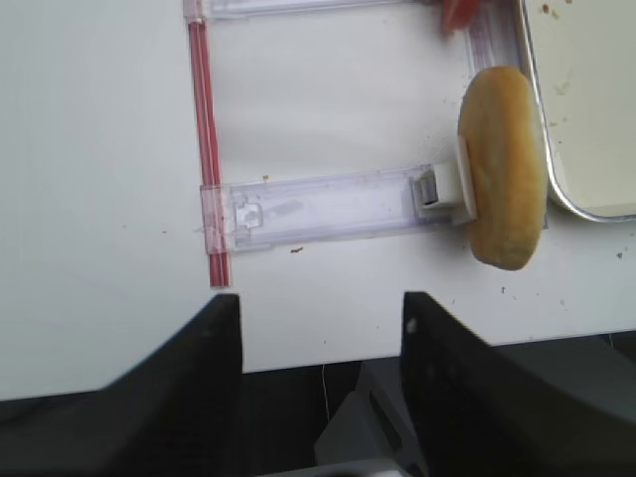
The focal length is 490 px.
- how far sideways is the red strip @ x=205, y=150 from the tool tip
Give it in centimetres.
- Probably 6.6 centimetres to the left.
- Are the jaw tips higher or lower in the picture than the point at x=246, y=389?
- The jaw tips are higher in the picture.
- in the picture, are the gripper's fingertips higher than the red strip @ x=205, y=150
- No.
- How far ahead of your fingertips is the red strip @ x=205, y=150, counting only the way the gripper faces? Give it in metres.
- That'd be 0.175 metres.
